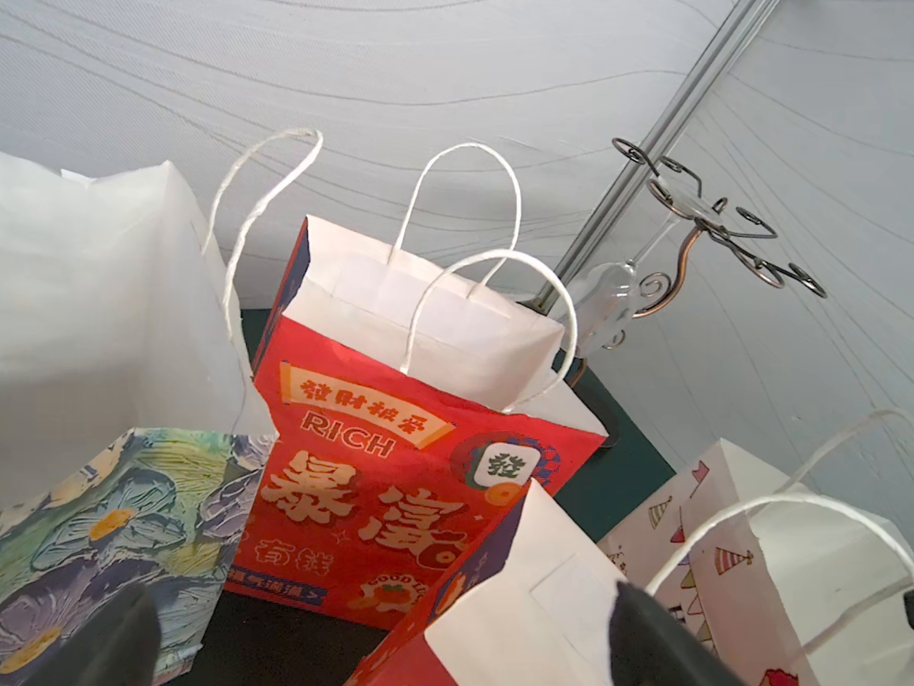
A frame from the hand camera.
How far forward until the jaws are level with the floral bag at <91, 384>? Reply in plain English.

Projected onto the approach axis, the distance from the fingertips to the floral bag at <91, 384> comes to 27.6cm.

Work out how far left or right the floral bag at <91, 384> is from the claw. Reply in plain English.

The side-to-side move that centers the gripper on the floral bag at <91, 384> is 22.0cm to the left.

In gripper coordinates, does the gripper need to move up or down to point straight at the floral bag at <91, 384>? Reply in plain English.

In the gripper frame, pointing straight at the floral bag at <91, 384> requires the gripper to move down.

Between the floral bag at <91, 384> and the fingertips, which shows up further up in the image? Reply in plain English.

In the image, the floral bag at <91, 384> appears further up.

